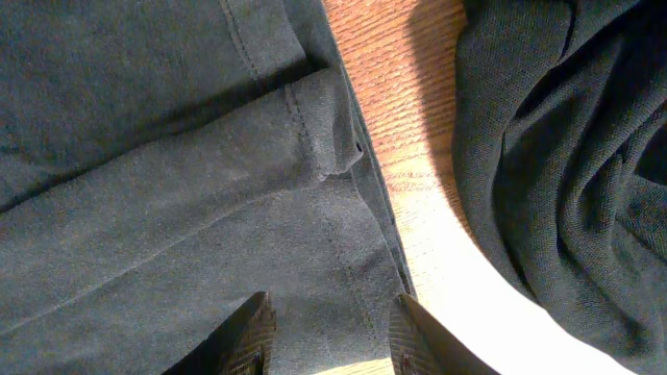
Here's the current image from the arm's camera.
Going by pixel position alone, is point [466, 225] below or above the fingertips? above
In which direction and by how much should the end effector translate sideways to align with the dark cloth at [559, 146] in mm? right by 86
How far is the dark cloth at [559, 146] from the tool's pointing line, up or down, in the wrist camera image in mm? up by 32
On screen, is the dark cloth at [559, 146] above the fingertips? yes
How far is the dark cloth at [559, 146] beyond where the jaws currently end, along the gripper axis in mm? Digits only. 50
